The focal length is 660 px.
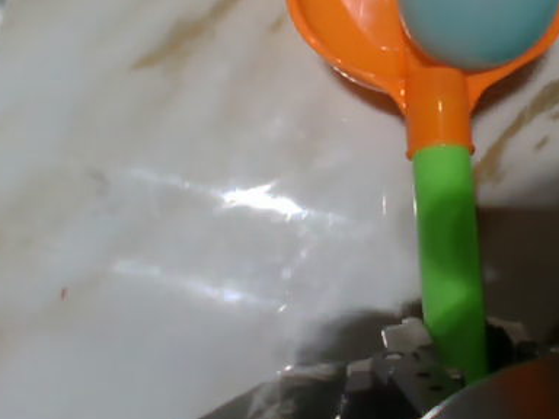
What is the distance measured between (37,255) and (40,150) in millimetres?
47

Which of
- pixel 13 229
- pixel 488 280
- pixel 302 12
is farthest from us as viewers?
pixel 13 229

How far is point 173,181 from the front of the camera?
29.9 cm

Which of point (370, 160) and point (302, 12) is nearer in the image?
point (302, 12)

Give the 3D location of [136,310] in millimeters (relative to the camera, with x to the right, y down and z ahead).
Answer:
(-63, 45, 300)

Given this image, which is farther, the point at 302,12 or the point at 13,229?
the point at 13,229

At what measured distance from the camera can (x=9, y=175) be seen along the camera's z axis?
1.004ft

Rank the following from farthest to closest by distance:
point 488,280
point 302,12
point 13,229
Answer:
point 13,229, point 488,280, point 302,12

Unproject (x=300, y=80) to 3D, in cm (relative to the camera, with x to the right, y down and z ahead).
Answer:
(0.9, -5.8, 29.4)

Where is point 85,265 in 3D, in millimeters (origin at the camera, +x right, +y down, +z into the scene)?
(-85, 25, 302)

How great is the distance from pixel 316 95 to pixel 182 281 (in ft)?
0.335

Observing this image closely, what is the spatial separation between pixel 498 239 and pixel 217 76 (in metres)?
0.145

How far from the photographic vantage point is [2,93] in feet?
1.006

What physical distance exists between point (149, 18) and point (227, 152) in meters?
0.070

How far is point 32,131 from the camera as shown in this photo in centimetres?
30.5

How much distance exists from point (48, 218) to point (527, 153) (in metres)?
0.215

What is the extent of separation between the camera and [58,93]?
0.997 ft

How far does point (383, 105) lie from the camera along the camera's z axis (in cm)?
29.0

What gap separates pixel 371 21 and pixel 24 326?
20.1 cm

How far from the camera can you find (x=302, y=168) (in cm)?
29.4

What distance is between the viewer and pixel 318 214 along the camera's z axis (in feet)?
0.960

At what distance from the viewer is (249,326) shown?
295 millimetres
